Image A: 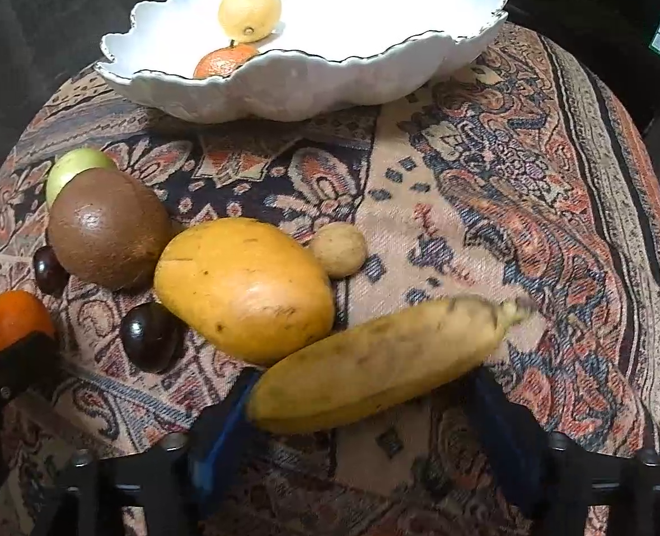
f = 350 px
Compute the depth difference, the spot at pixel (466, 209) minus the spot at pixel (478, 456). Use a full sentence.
How much farther the spot at pixel (466, 209) is than the spot at pixel (478, 456) from the camera: 46 mm.
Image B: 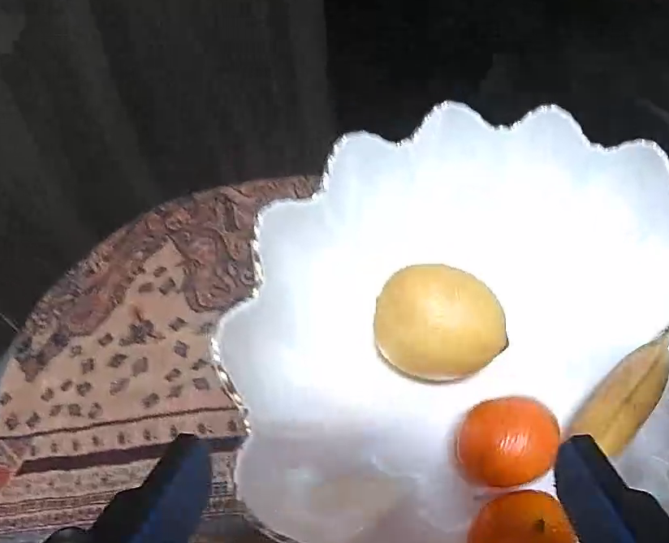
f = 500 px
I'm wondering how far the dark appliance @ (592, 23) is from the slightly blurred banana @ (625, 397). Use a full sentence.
Measured in 3D, the distance from the slightly blurred banana @ (625, 397) to the dark appliance @ (592, 23) is 294 mm.
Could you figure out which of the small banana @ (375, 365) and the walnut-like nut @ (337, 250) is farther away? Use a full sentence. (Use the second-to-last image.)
From the camera's viewpoint, the farther of the small banana @ (375, 365) and the walnut-like nut @ (337, 250) is the walnut-like nut.
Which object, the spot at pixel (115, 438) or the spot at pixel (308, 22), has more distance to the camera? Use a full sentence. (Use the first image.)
Between the spot at pixel (115, 438) and the spot at pixel (308, 22), the one lying at greater depth is the spot at pixel (308, 22).
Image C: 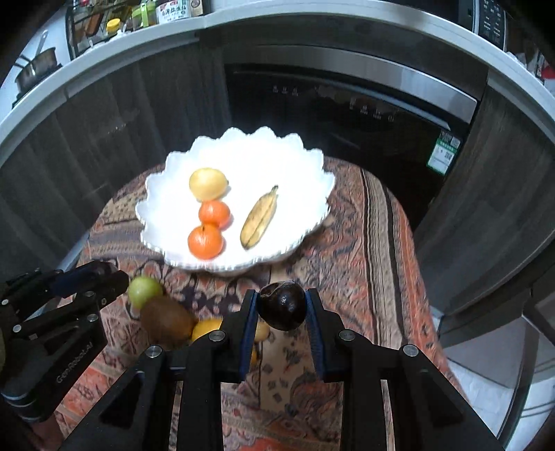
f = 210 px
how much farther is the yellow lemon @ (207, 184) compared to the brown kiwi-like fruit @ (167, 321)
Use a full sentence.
The yellow lemon @ (207, 184) is more remote from the camera than the brown kiwi-like fruit @ (167, 321) by 115 mm.
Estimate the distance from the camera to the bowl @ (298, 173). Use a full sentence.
From where the picture was taken, the bowl @ (298, 173) is about 322 mm away.
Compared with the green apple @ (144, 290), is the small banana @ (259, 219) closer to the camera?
No.
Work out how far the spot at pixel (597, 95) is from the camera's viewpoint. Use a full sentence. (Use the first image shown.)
Along the camera's viewing axis, the spot at pixel (597, 95) is 199 mm out.
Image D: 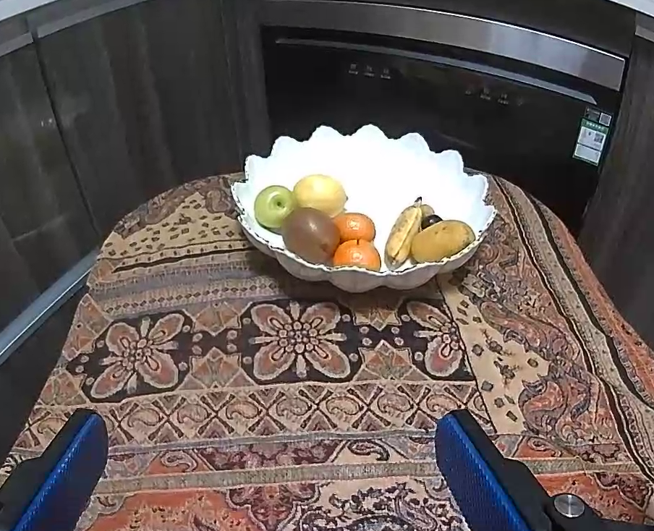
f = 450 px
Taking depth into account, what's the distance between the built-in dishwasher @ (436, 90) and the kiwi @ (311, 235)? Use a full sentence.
The segment joining the built-in dishwasher @ (436, 90) and the kiwi @ (311, 235) has a length of 374 mm.
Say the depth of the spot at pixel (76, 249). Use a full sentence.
The distance from the camera to the spot at pixel (76, 249) comes out to 538 mm.
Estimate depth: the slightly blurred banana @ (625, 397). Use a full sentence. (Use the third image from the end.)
Measured from the camera, the slightly blurred banana @ (625, 397) is 199 mm away.
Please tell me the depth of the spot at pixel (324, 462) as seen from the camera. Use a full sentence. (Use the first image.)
As far as I can tell, the spot at pixel (324, 462) is 104 mm from the camera.
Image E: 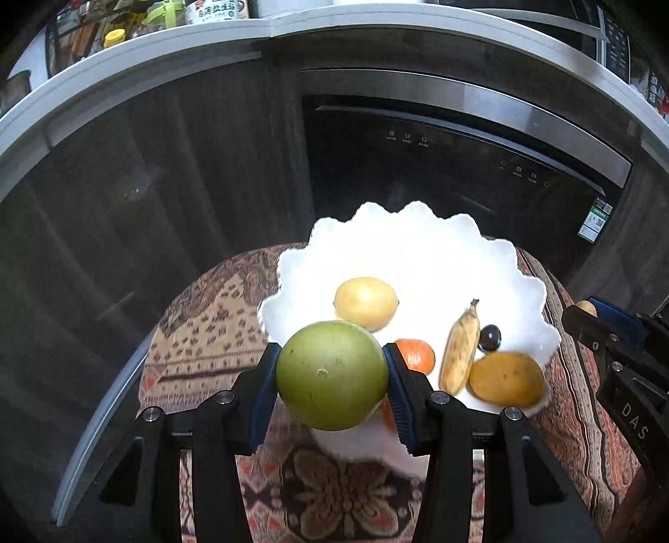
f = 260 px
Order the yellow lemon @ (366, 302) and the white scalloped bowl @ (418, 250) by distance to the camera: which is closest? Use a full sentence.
Of the yellow lemon @ (366, 302) and the white scalloped bowl @ (418, 250), the shallower in depth is the yellow lemon.
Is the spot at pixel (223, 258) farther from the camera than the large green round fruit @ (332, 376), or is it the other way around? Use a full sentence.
Ranking the spot at pixel (223, 258) and the large green round fruit @ (332, 376) by depth, the farther comes out as the spot at pixel (223, 258).
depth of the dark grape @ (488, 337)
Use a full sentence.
From where the picture was taken, the dark grape @ (488, 337) is about 218 mm away.
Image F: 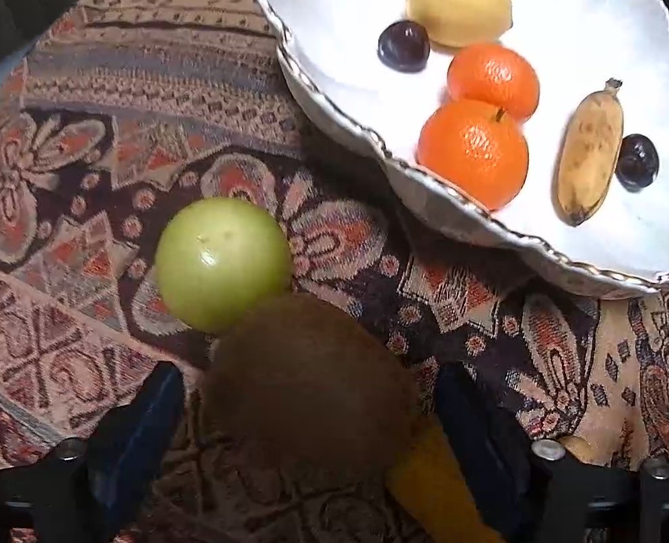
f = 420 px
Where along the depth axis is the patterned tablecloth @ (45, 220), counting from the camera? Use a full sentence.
The depth of the patterned tablecloth @ (45, 220) is 158 mm.
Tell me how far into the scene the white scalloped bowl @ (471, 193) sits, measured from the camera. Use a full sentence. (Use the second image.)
From where the picture was taken, the white scalloped bowl @ (471, 193) is about 270 mm away.
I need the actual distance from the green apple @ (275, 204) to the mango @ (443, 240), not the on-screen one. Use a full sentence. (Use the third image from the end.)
In the real scene, the green apple @ (275, 204) and the mango @ (443, 240) are separated by 180 mm, point to point.
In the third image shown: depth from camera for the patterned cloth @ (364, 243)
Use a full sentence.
The image puts the patterned cloth @ (364, 243) at a depth of 287 mm.
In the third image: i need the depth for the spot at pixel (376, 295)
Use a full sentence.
As far as I can tell, the spot at pixel (376, 295) is 241 mm from the camera.
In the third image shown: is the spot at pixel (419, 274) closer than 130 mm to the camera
No.
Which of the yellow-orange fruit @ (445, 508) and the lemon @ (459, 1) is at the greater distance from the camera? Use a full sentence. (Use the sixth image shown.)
As for the yellow-orange fruit @ (445, 508) and the lemon @ (459, 1), the farther away is the lemon.
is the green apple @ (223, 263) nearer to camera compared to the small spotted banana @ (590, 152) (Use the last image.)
Yes.
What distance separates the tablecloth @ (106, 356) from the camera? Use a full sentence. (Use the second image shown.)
Seen from the camera, the tablecloth @ (106, 356) lies at a depth of 271 mm.
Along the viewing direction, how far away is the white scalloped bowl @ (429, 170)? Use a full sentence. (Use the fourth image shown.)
The white scalloped bowl @ (429, 170) sits 545 mm from the camera.
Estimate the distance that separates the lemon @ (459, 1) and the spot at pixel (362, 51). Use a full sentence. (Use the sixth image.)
The distance from the lemon @ (459, 1) to the spot at pixel (362, 51) is 60 mm.
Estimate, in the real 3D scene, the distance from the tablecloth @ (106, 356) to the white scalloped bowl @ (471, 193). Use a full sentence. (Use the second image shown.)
In the real scene, the tablecloth @ (106, 356) and the white scalloped bowl @ (471, 193) are separated by 231 mm, point to point.
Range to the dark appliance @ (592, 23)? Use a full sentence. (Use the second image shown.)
The z-distance from the camera to the dark appliance @ (592, 23) is 322 mm.
